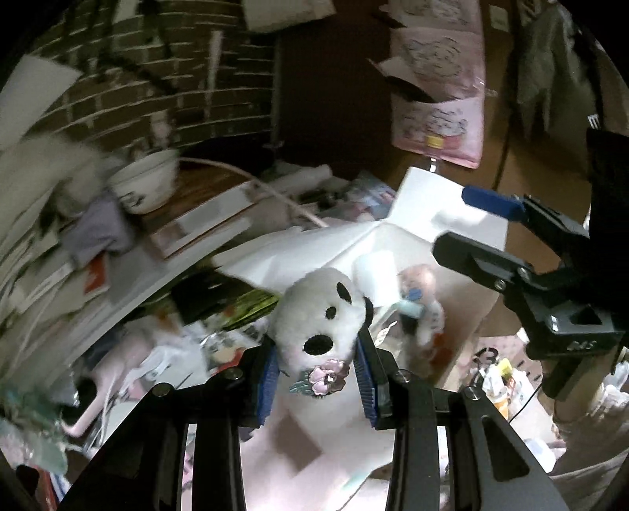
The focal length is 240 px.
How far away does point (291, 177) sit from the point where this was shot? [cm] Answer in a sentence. Point (291, 177) has a depth from the camera of 46.6 cm.
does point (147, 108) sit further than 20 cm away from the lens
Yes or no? Yes
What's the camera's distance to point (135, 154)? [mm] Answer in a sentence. In this image, the depth of point (135, 154) is roughly 398 mm.
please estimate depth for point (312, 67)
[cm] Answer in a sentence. The camera is separated from point (312, 67) by 46.8 cm.
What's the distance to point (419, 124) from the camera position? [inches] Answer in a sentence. From the viewpoint of this photo, point (419, 124) is 14.1 in away.
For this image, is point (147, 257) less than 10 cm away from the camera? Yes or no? No
